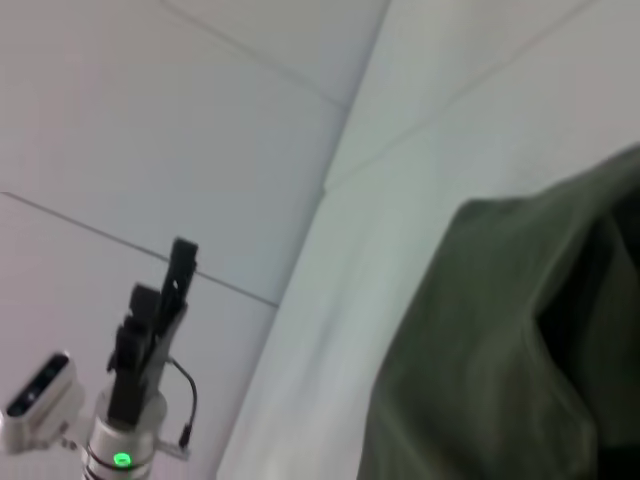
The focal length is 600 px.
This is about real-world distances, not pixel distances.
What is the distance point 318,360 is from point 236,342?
0.262 meters

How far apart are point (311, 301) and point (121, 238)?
0.302 metres

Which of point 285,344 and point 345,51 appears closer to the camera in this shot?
point 285,344

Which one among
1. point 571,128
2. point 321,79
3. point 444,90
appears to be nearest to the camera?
point 571,128

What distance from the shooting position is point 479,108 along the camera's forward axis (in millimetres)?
595

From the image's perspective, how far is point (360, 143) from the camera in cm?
93.4

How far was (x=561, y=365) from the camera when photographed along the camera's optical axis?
0.245 meters

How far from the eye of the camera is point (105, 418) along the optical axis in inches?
21.82

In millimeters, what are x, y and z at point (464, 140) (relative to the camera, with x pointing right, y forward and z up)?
(136, 595, 99)

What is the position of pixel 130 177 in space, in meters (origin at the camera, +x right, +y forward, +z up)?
(-0.293, 0.914, 0.096)

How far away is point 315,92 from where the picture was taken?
1.077m

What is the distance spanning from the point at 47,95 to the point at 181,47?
0.223m

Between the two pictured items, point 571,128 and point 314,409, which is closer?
point 571,128

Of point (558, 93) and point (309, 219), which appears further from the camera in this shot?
point (309, 219)

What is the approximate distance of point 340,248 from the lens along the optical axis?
801mm

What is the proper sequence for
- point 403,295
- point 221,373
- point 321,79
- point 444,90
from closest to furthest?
point 403,295 → point 444,90 → point 221,373 → point 321,79

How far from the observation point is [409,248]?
60.0 cm

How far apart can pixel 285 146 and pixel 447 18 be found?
0.344m

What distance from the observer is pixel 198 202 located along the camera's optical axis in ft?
3.106

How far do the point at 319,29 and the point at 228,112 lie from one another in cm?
25.2

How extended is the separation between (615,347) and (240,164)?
2.660ft

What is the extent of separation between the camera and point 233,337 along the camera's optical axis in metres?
0.921

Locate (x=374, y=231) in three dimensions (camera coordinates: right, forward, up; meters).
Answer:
(0.057, 0.711, 0.011)
